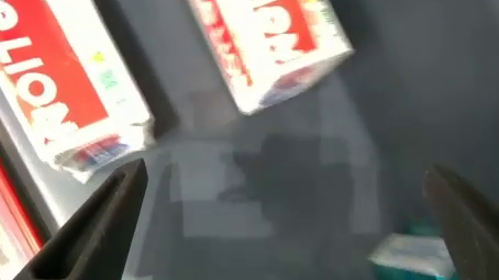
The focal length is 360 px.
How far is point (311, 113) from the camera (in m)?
0.20
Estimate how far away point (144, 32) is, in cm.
17.4
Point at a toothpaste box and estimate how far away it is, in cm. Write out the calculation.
Position in the image: (33, 24)
Opposite edges: (2, 88), (108, 34)
Size in pixels = √((108 - 2)² + (88 - 34)²) = 119 px
Physical size ≈ 3.6 cm
Distance from the camera = focal length × physical size / size in pixels = 360 × 3.6 / 119 = 10.9 cm
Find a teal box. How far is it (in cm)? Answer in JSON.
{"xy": [413, 266], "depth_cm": 16.0}
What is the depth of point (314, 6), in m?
0.14
